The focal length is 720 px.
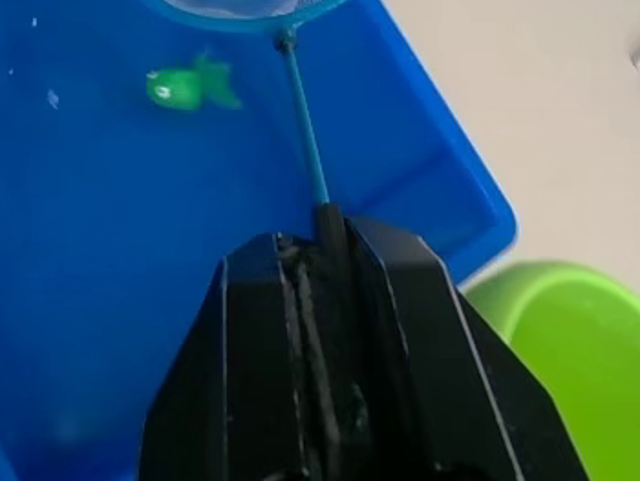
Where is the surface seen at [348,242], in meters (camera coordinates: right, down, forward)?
(0.003, 0.000, 0.087)

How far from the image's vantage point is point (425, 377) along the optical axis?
0.063 meters

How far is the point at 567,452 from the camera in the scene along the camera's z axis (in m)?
0.063

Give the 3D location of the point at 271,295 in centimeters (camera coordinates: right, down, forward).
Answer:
(-0.5, 0.5, 7.0)

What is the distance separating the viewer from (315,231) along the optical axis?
9.1cm

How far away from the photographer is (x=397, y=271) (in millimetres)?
73

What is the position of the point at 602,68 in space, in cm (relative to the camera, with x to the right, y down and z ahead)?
(19.9, -12.2, 51.8)

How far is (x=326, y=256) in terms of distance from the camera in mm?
84

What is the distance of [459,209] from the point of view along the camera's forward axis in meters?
0.259

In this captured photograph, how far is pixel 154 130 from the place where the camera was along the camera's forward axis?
0.259 meters

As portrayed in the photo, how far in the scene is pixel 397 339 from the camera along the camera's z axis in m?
0.066

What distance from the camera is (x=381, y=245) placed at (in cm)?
7.9
